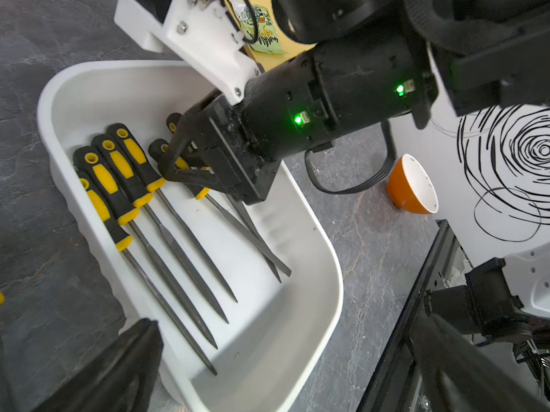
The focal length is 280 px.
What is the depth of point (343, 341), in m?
0.31
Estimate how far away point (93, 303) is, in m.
0.18
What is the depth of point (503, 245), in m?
0.65
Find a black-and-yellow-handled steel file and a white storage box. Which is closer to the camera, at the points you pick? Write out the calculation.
Black-and-yellow-handled steel file: at (88, 162), depth: about 20.1 cm
White storage box: at (283, 318), depth: about 25.8 cm
Compare the depths: 20.1 < 25.8
Answer: black-and-yellow-handled steel file
